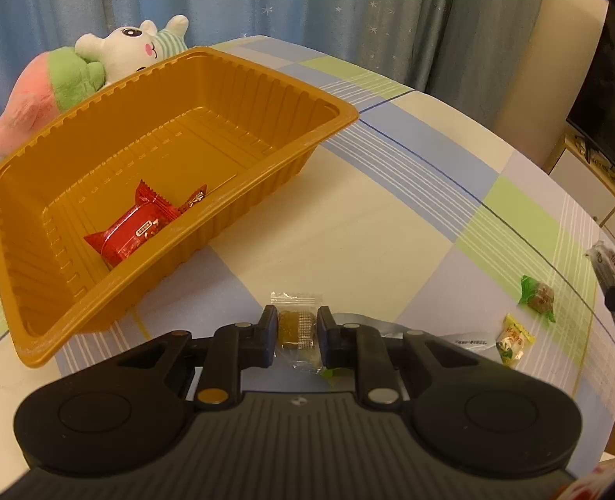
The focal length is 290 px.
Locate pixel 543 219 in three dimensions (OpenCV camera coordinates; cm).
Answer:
(26.2, -3.1, 24.4)

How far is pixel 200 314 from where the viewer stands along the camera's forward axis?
17.1 cm

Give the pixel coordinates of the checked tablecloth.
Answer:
[345, 237]

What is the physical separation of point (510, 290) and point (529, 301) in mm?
20

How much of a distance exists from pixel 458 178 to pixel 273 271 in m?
0.21

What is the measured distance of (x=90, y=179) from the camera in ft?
0.73

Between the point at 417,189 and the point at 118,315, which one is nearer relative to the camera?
the point at 118,315

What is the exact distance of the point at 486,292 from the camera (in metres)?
0.19

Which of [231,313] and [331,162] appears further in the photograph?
[331,162]

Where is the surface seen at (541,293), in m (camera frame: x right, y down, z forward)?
(0.187, 0.036, 0.176)

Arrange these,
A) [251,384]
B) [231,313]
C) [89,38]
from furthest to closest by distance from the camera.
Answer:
[89,38] → [231,313] → [251,384]

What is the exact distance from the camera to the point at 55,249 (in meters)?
0.18

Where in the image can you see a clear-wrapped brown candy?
(296, 327)

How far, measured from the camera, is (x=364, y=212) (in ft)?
0.75

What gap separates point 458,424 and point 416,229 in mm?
192

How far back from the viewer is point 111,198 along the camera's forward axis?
0.21 meters

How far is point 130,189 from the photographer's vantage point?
22.0cm

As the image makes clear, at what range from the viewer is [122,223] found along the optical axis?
0.17 m

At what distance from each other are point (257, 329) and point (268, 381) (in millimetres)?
61
